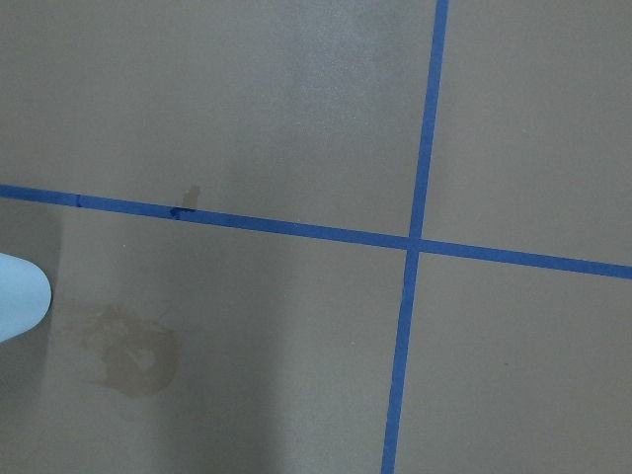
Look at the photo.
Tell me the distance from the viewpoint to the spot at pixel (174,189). 35.9 centimeters
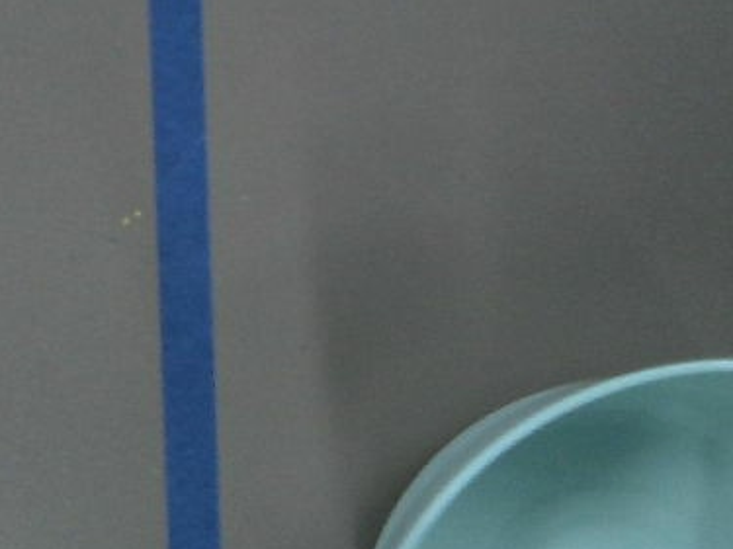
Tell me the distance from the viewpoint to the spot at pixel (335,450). 18.2 centimeters
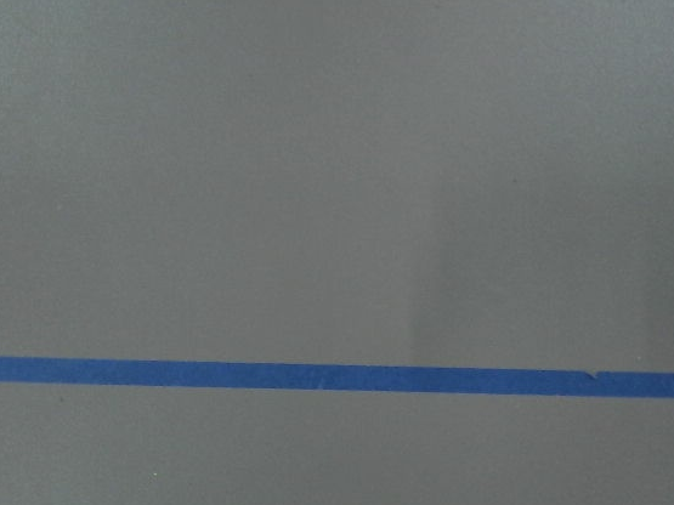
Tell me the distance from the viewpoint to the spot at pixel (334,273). 23.3 centimeters
